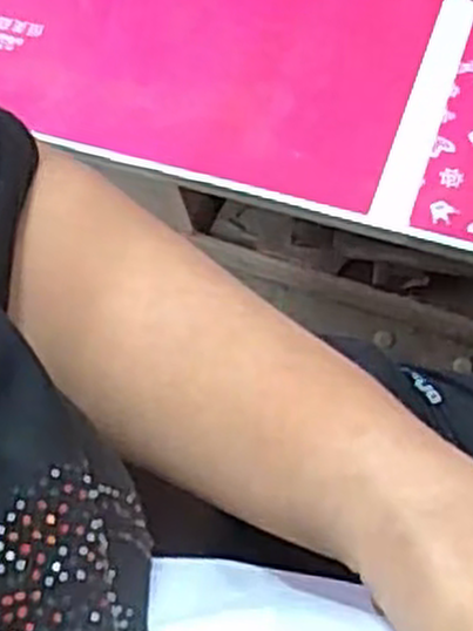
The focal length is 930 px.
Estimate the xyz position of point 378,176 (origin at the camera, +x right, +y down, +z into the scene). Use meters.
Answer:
(0.100, -0.098, 0.640)

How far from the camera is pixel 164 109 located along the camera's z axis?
2.297 feet

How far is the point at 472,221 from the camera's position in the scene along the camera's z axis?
62.9cm

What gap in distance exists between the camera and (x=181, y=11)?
0.74 metres

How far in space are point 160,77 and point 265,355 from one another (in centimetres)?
50.7

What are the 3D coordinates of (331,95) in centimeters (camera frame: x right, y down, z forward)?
(7.2, -16.7, 68.4)

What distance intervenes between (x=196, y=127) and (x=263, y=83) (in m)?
0.07

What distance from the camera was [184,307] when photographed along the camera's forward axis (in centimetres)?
26.8

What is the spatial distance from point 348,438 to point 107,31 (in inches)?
23.45

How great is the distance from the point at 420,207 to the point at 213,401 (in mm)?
419

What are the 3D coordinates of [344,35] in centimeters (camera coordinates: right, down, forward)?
(8.6, -22.4, 71.3)

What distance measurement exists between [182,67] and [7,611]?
0.59 meters

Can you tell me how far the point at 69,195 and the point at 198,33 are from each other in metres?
0.47

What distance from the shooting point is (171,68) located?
0.72 m

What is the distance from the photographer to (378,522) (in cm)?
21.6

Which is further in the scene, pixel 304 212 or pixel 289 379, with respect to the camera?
pixel 304 212

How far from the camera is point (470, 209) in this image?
0.63 m

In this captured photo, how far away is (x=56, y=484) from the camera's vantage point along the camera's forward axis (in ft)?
0.65

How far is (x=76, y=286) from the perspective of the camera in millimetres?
275
